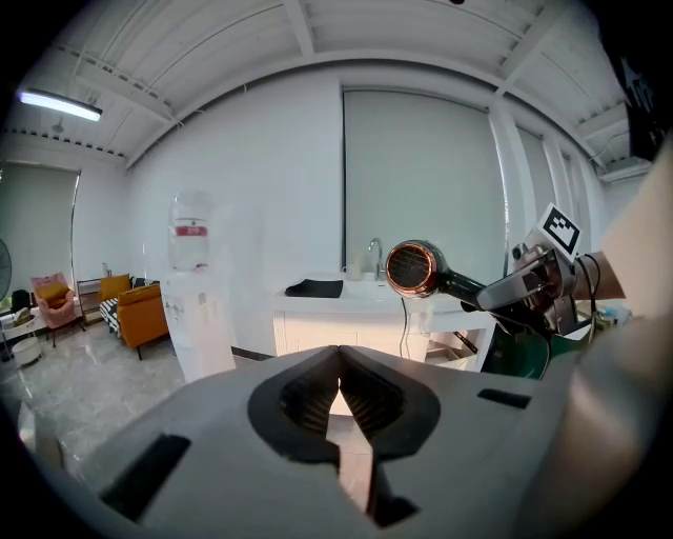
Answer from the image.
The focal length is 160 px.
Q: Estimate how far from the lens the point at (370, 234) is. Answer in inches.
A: 44.4
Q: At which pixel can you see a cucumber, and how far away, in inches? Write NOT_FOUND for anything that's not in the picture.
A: NOT_FOUND
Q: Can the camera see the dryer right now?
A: yes
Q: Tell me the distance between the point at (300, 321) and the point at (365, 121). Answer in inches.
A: 62.3
